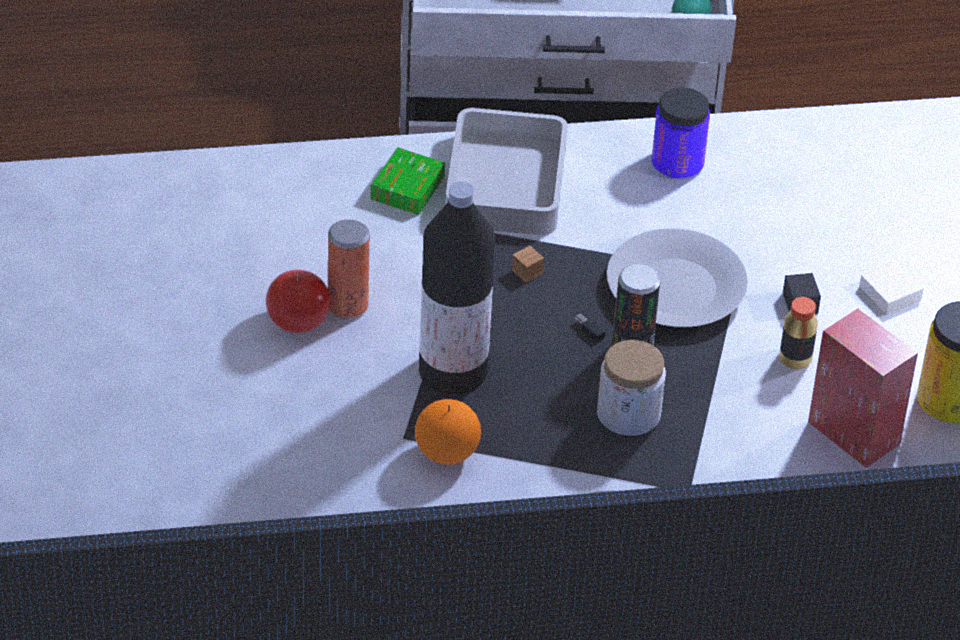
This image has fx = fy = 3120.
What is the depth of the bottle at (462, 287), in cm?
383.3
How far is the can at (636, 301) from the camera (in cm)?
407.7
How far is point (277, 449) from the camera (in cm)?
386.6
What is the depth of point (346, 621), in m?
3.51
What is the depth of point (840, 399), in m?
3.85
